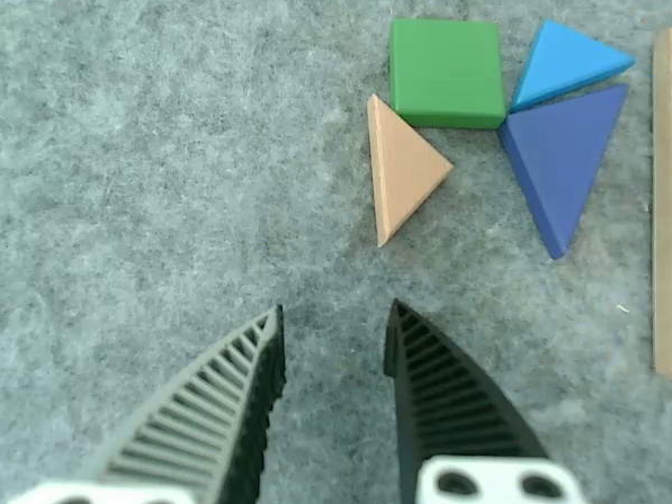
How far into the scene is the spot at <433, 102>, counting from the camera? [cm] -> 15.9 cm
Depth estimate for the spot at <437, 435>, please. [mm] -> 87 mm
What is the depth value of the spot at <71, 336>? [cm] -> 14.1 cm
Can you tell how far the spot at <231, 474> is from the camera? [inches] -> 3.1 in
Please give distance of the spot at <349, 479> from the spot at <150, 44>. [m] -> 0.146 m
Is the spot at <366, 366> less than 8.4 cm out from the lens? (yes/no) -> no
